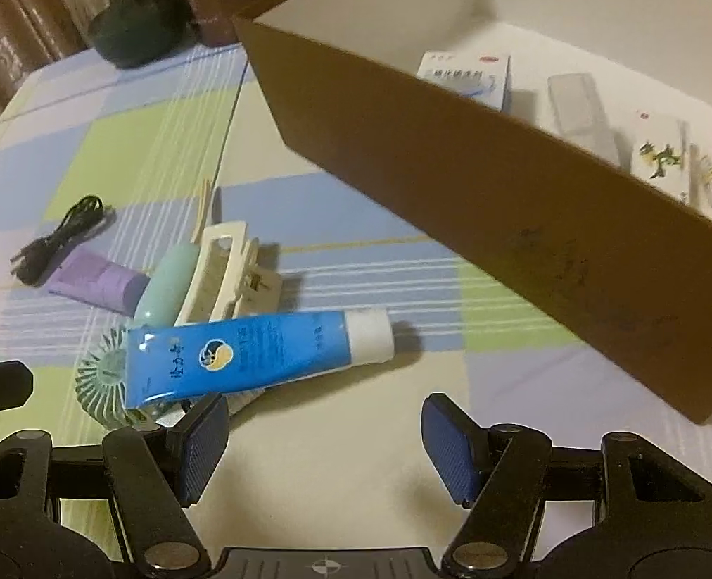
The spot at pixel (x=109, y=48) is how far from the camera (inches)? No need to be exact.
20 inches.

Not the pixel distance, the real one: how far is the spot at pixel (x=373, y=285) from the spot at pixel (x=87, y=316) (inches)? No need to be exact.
8 inches.

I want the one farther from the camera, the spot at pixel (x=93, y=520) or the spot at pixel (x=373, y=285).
The spot at pixel (x=373, y=285).

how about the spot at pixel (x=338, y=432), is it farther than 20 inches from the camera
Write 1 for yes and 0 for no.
0

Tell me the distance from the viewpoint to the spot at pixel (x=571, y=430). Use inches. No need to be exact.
9 inches.

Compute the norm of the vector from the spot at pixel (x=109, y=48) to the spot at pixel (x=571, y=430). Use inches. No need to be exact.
23 inches.

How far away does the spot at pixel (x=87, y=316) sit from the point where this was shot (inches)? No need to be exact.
13 inches.

